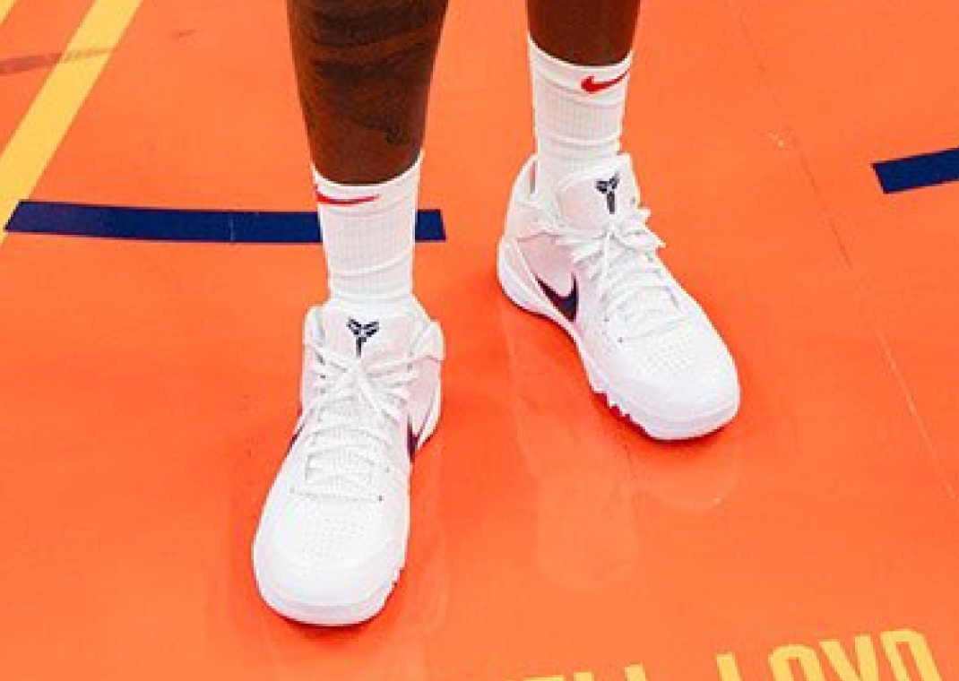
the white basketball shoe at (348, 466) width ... 0.3ft
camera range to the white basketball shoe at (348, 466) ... 6.3ft
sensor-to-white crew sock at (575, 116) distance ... 6.5ft
